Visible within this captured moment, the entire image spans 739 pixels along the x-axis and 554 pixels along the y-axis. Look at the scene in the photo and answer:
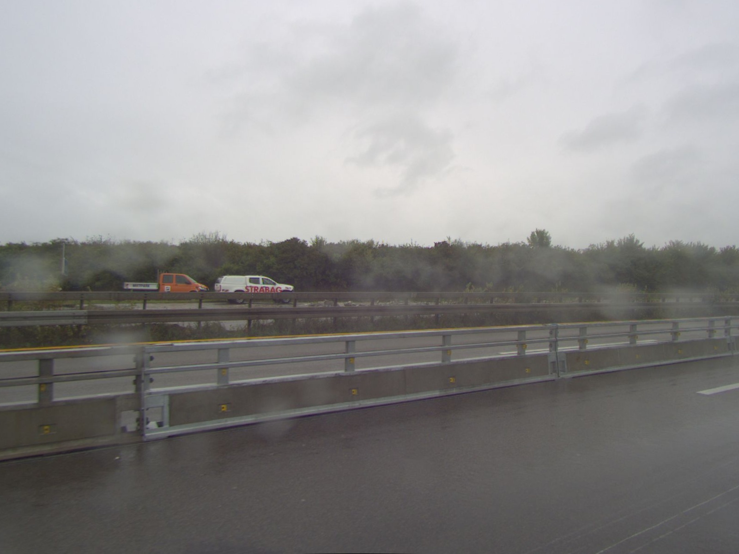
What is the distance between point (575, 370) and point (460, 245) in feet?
147

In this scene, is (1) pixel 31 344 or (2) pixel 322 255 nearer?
(1) pixel 31 344

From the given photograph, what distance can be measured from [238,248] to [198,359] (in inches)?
1486

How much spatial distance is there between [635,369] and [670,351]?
146 centimetres

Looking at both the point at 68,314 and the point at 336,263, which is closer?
the point at 68,314

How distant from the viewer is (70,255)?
4319 centimetres

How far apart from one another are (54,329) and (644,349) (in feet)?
40.4

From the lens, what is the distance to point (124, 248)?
4389 centimetres

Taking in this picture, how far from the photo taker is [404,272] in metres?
46.8

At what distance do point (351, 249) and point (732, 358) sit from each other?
1507 inches

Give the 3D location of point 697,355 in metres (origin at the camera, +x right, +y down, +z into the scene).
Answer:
(6.58, 1.52, 9.24)

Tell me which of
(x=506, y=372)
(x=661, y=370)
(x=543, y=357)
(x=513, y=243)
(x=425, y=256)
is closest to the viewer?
(x=506, y=372)

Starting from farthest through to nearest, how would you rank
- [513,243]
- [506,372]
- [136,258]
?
[513,243] → [136,258] → [506,372]

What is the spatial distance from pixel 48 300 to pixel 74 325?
1090 mm

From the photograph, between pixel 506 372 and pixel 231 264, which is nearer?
pixel 506 372

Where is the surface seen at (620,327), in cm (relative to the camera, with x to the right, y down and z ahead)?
(467, 91, 853)

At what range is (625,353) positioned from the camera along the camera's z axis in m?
9.15

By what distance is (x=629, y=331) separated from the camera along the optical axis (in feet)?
27.9

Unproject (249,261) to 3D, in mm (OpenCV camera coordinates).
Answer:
(-11491, -1383, 43177)

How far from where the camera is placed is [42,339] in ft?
33.0

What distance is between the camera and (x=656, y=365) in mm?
8561

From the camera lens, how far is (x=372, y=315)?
47.9 ft

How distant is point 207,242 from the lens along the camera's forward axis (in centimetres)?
4620
